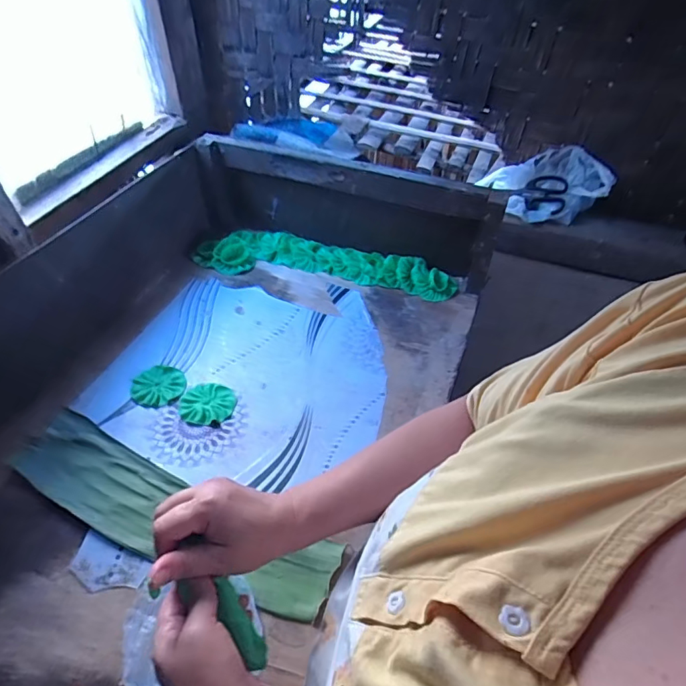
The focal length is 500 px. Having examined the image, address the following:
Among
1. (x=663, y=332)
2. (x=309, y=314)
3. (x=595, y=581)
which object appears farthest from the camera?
(x=309, y=314)

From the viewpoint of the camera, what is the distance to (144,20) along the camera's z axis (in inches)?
34.78

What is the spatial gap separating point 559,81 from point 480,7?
0.167 meters

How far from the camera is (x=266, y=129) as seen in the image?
3.342ft

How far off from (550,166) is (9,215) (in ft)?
2.746

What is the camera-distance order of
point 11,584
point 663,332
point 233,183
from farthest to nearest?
1. point 233,183
2. point 11,584
3. point 663,332

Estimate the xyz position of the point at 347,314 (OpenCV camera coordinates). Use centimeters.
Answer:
(0.7, -4.9, 83.5)

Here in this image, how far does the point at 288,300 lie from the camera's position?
2.798ft

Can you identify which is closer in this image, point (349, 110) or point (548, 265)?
point (548, 265)

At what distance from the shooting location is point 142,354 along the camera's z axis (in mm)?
777

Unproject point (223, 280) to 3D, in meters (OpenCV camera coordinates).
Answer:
(-0.212, -0.111, 0.885)

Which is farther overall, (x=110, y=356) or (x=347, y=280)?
(x=347, y=280)

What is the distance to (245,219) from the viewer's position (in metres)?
1.011

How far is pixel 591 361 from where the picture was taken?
0.287 metres

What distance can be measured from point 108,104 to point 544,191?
0.998m

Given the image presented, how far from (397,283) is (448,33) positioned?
16.00 inches

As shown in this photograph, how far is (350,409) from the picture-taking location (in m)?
0.700

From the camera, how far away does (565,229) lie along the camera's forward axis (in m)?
0.842

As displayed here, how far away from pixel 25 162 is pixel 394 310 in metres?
1.073

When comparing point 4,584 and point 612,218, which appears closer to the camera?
point 4,584

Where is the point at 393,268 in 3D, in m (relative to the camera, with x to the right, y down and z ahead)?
(0.091, -0.133, 0.882)

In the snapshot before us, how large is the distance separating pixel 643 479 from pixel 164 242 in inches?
32.79

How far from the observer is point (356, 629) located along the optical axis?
283 mm
